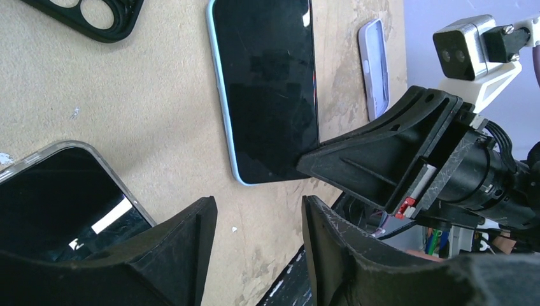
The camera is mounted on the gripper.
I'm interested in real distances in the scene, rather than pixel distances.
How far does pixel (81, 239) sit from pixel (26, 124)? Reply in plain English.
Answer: Roughly 65 mm in a straight line.
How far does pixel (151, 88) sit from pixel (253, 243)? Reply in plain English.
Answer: Roughly 169 mm in a straight line.
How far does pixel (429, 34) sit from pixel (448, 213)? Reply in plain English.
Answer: Roughly 384 mm in a straight line.
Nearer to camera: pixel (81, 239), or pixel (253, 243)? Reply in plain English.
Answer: That would be pixel (81, 239).
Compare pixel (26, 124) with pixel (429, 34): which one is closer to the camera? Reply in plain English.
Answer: Pretty sure it's pixel (26, 124).
